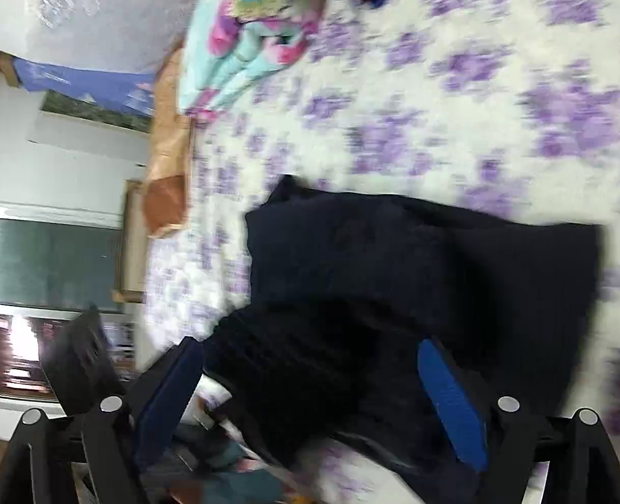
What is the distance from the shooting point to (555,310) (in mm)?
115

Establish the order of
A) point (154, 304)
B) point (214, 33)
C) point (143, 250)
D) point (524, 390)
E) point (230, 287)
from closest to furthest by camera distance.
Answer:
1. point (524, 390)
2. point (214, 33)
3. point (230, 287)
4. point (154, 304)
5. point (143, 250)

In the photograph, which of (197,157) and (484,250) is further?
(197,157)

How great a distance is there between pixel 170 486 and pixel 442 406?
0.192 meters

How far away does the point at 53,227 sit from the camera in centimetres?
121.9

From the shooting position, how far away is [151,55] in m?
0.760

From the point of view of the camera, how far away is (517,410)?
6.2 centimetres

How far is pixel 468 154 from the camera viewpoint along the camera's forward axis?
179 millimetres

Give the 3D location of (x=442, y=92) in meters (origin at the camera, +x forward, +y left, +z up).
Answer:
(0.194, -0.097, 0.117)

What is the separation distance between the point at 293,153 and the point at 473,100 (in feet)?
0.671

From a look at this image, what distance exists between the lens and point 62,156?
1136 millimetres

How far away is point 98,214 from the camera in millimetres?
1342

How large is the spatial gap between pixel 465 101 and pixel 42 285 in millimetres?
1909

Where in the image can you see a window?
(51, 266)

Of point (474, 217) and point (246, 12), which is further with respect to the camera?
point (246, 12)

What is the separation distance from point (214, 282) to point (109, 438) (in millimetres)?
477

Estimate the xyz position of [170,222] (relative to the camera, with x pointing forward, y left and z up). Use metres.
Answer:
(0.740, 0.354, 0.076)

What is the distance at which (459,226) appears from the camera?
17.6 cm
